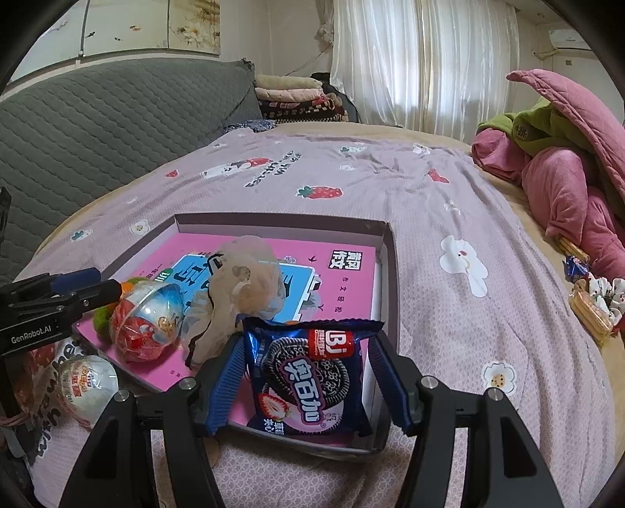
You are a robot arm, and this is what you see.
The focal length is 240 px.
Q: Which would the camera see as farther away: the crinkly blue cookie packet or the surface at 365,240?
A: the surface at 365,240
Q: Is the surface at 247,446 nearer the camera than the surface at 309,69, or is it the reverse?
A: the surface at 247,446
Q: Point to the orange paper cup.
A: not in frame
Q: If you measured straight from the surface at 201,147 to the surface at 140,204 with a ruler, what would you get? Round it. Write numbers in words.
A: seventy-eight centimetres
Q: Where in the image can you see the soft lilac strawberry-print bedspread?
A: 449,218
